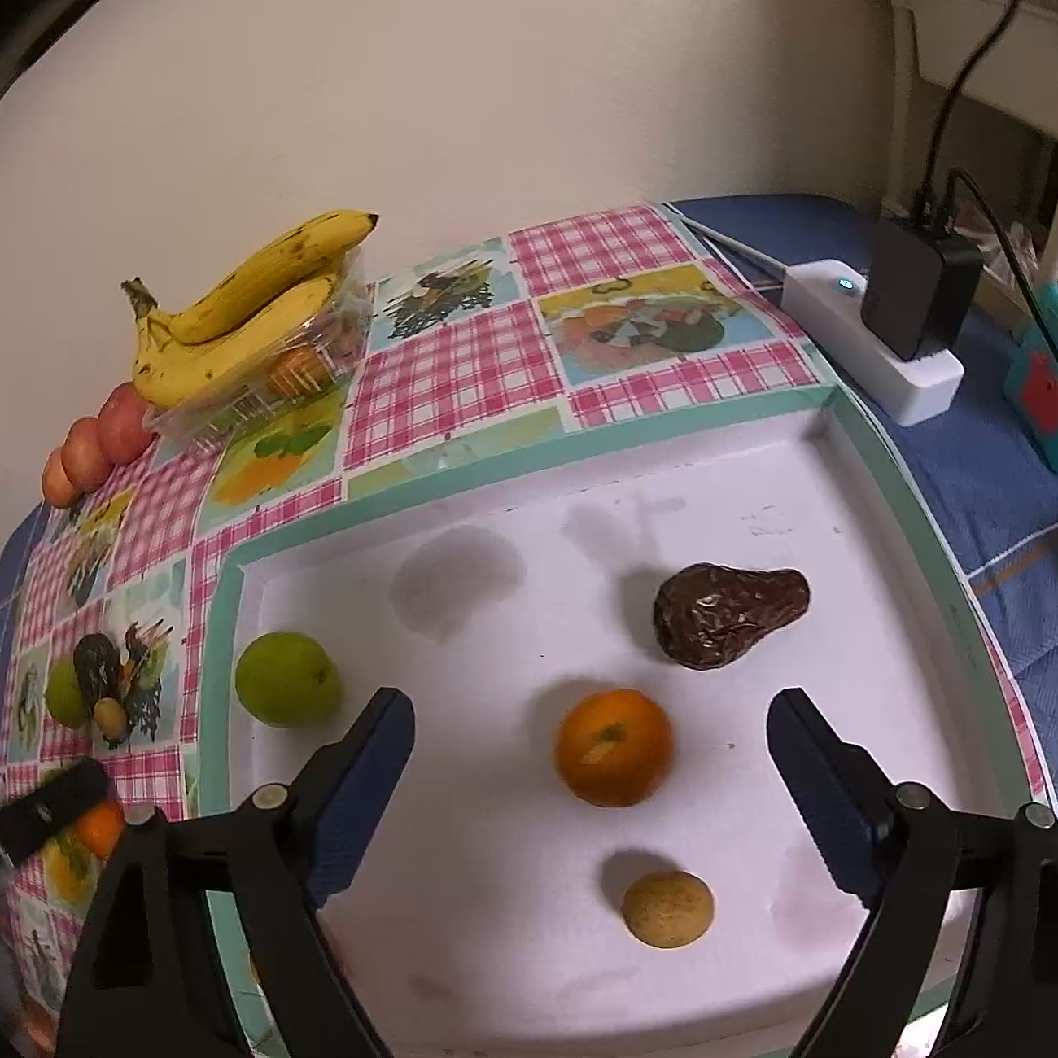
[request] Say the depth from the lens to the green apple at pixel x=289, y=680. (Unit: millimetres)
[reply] 154
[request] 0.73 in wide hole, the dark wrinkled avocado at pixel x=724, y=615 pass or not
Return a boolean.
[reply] false
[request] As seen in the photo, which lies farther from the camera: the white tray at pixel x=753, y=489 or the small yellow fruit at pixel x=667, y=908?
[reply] white tray
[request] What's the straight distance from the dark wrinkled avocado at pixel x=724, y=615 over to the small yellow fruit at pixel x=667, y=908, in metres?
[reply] 0.087
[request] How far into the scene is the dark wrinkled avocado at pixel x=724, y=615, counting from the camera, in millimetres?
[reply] 142
